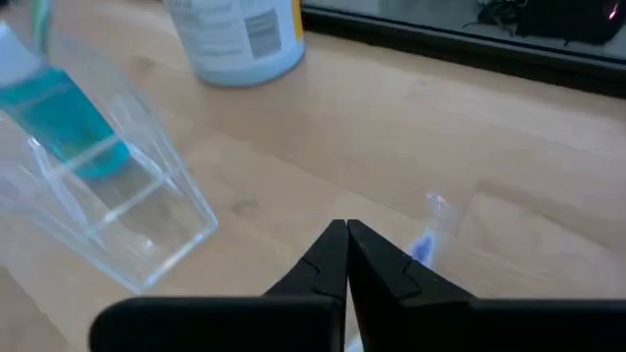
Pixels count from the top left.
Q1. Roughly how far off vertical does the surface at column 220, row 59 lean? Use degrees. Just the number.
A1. 0

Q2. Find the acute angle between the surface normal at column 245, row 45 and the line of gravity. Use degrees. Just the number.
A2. 89

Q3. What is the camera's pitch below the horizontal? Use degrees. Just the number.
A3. 49

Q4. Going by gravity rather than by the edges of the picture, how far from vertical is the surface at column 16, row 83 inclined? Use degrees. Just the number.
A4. 5

